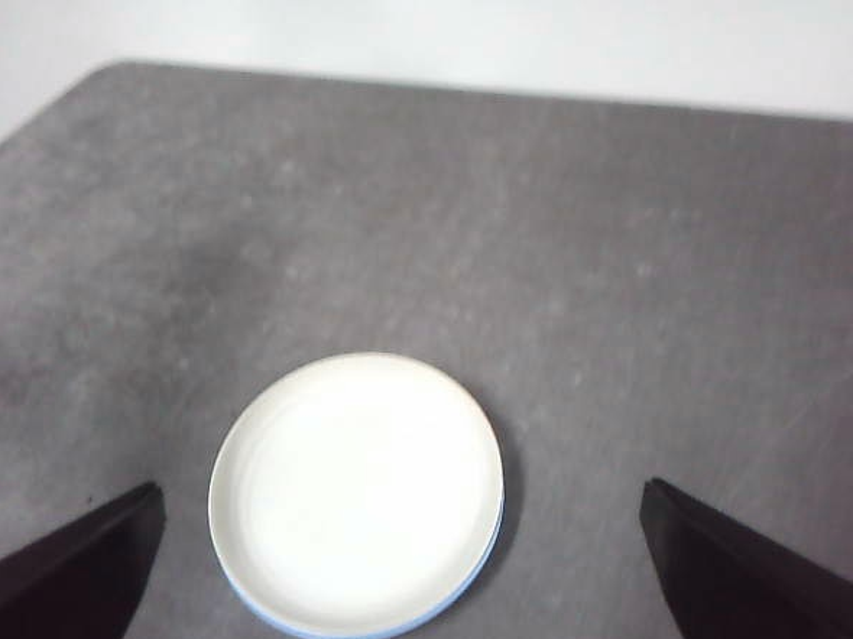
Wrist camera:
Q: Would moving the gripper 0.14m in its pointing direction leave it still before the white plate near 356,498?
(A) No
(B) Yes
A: (B) Yes
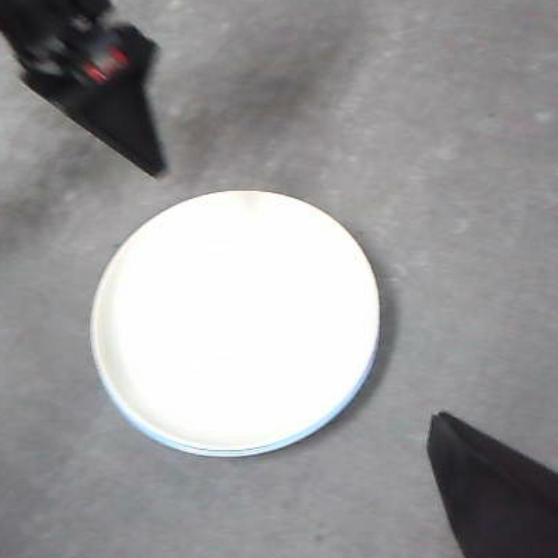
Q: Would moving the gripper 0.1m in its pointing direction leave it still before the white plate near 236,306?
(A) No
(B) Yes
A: (B) Yes
